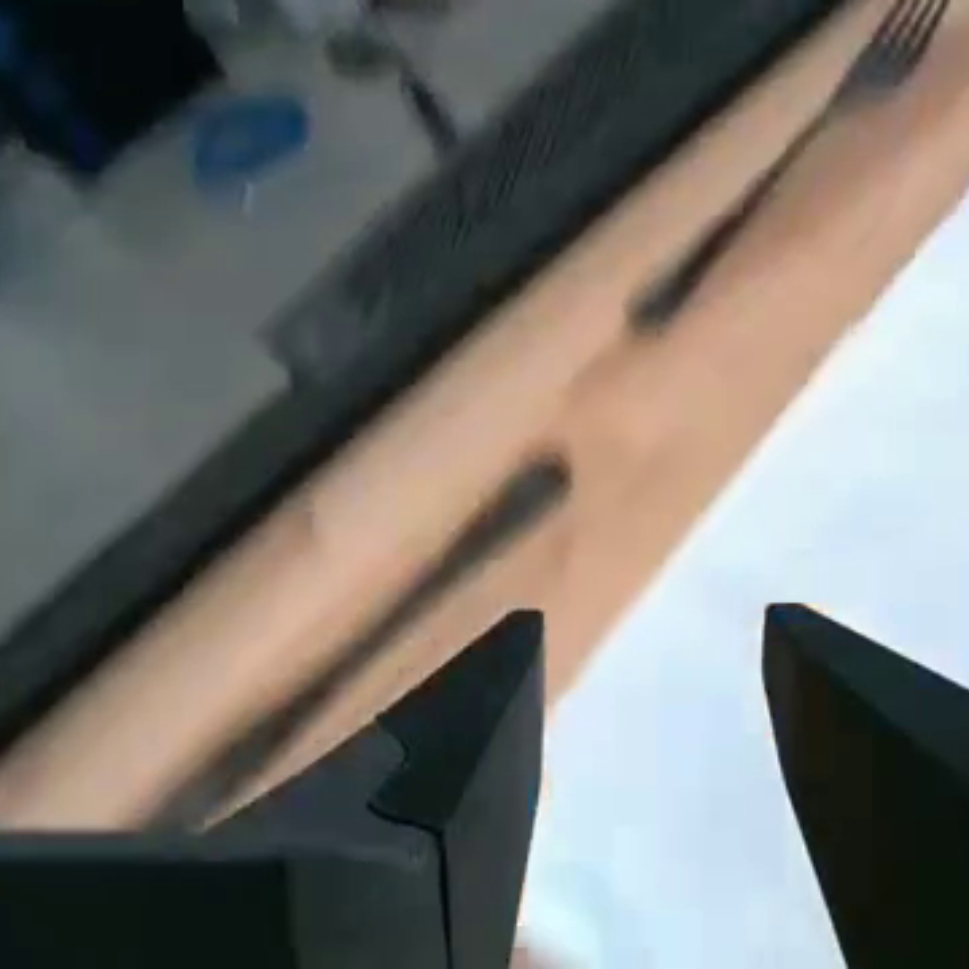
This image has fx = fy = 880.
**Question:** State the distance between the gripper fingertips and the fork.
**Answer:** ~36.4 cm

